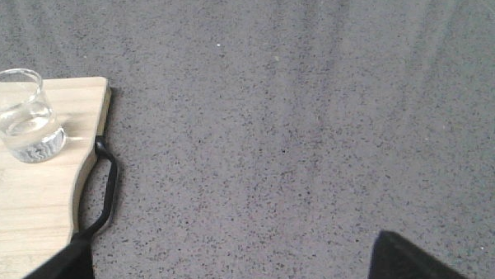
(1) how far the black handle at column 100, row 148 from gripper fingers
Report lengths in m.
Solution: 0.264 m
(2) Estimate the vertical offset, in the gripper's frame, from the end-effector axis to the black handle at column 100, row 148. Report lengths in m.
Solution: down by 0.048 m
